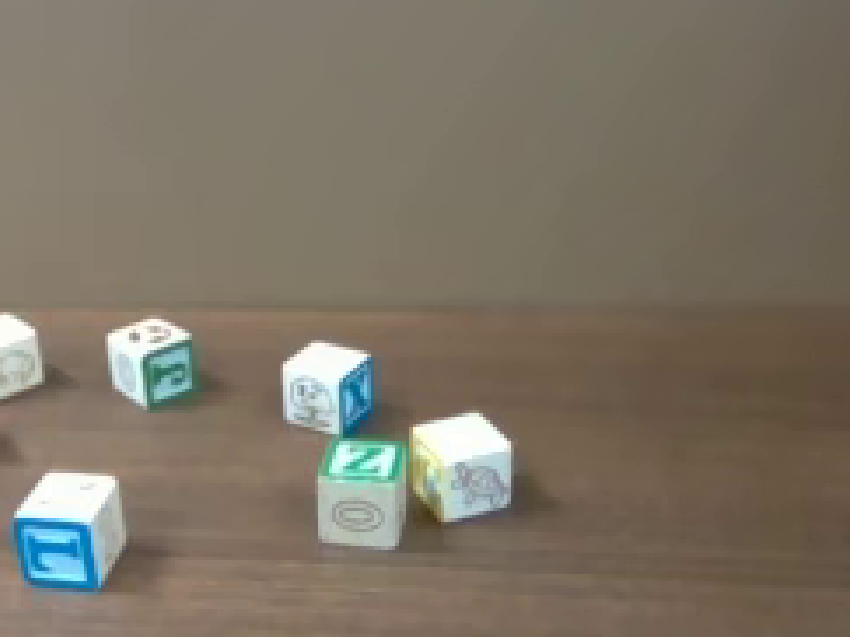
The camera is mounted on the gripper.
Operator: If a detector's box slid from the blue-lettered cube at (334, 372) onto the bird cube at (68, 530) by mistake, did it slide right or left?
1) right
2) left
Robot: 2
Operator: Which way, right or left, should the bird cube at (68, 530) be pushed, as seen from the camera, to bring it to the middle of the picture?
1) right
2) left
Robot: 1
